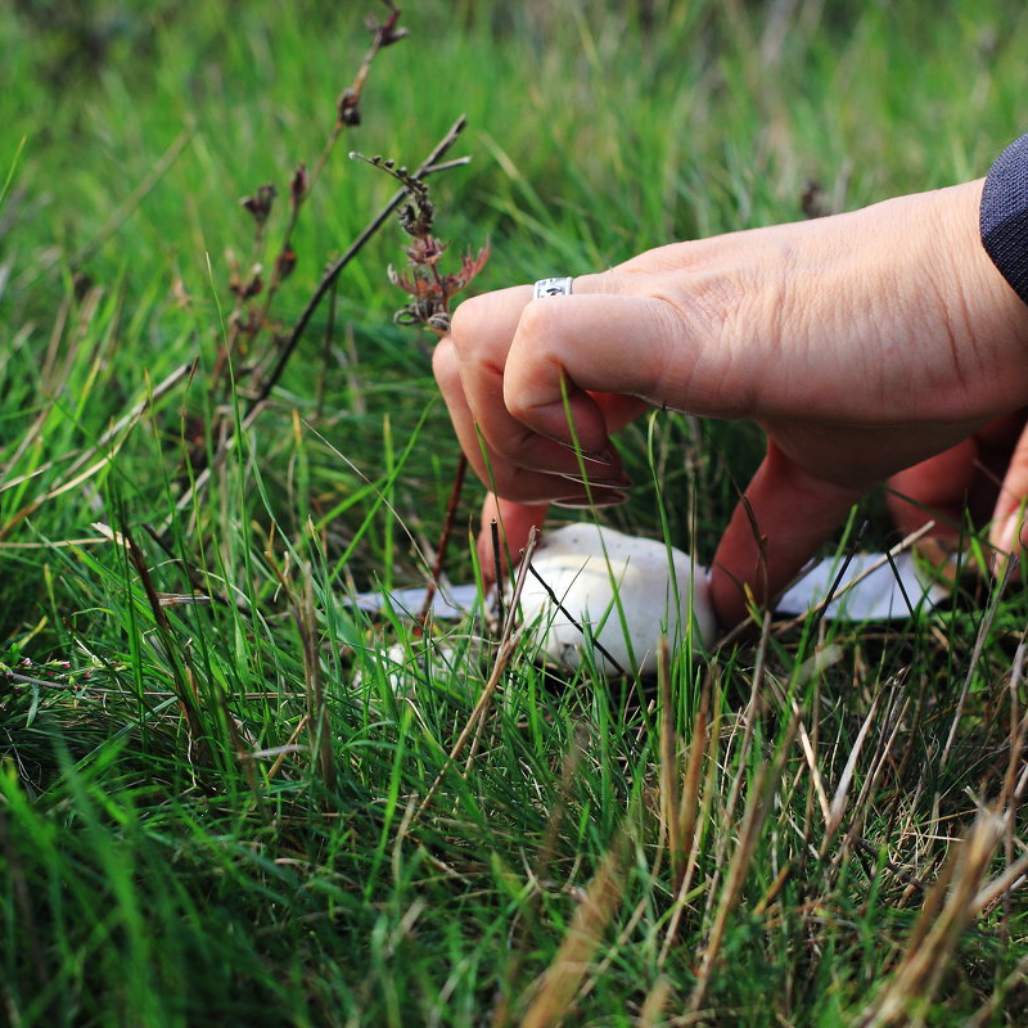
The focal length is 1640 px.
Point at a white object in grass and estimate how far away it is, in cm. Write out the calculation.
Pixel: (613, 600)
Edge pixels: (522, 586), (715, 618)
Span in pixels = √((715 − 522)² + (618 − 586)²) = 196 px
Physical span ≈ 4.2 cm
Depth = focal length × physical span ÷ span in pixels = 1640 × 4.2 ÷ 196 = 35.1 cm
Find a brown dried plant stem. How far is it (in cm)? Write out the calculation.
Pixel: (315, 306)
Edge pixels: (167, 524), (463, 115)
Span in pixels = √((463 − 167)² + (524 − 115)²) = 505 px
Physical span ≈ 11.6 cm
Depth = focal length × physical span ÷ span in pixels = 1640 × 11.6 ÷ 505 = 37.7 cm
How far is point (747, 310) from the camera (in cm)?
31.3
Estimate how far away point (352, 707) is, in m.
0.32
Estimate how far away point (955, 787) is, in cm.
31.8
